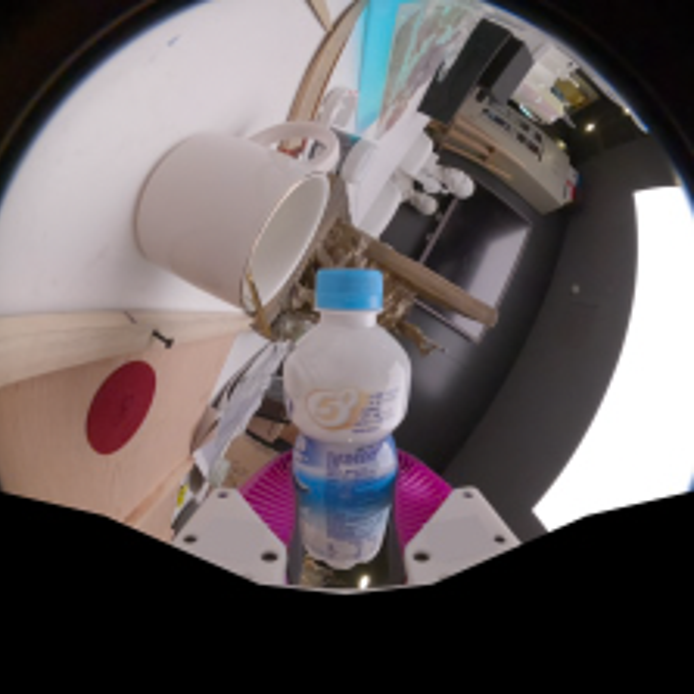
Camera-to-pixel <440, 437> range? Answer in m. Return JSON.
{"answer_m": 2.75}
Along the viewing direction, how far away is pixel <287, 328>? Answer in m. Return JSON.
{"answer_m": 0.42}
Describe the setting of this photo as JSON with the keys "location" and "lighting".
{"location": "indoors, in a cluttered room", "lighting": "a large bright white area at the right"}
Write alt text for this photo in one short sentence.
A fisheye view of a blue-capped bottle in front of a gripper, with a tilted-looking white mug and a cluttered room behind it.
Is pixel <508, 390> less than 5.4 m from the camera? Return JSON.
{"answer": true}
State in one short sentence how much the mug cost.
The photo doesn't show what the mug cost, so I can't tell.
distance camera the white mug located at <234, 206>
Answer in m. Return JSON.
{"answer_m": 0.09}
